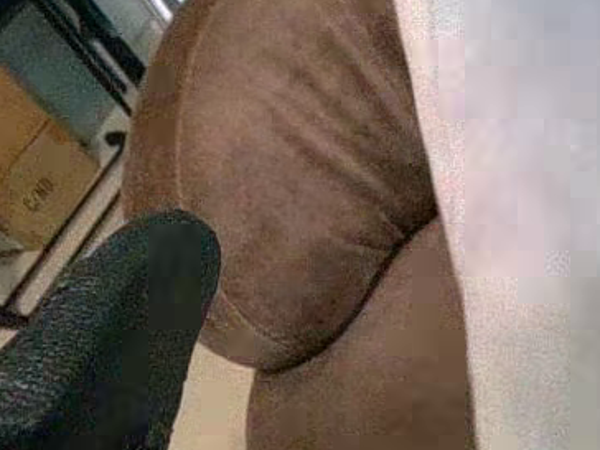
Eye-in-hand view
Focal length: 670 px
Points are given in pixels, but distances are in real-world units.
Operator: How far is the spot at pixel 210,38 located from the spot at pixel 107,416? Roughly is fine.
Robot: 59 centimetres
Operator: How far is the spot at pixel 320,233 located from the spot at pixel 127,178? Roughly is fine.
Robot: 19 centimetres
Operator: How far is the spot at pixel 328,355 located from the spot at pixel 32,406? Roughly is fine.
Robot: 63 centimetres
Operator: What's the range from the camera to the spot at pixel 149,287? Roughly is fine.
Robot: 8 centimetres
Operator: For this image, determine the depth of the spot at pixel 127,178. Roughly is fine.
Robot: 64 centimetres
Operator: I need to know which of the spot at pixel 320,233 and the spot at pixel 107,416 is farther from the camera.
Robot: The spot at pixel 320,233
